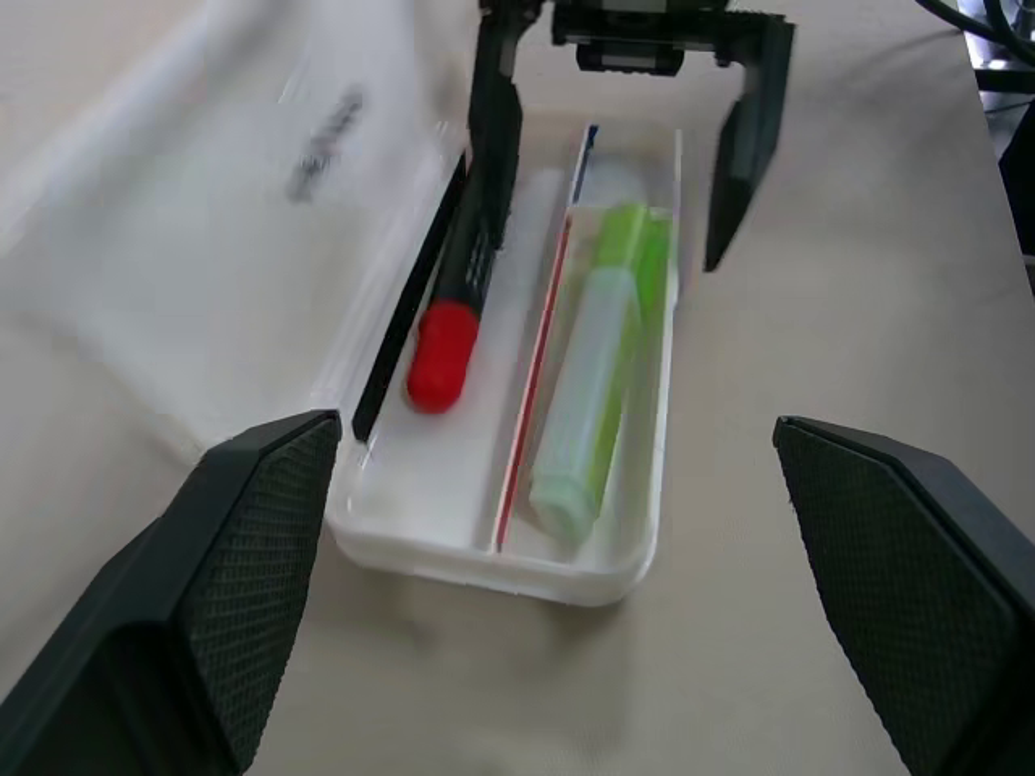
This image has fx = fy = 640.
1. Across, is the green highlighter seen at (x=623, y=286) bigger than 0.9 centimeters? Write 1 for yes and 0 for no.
1
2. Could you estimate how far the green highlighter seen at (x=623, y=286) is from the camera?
19.1 centimeters
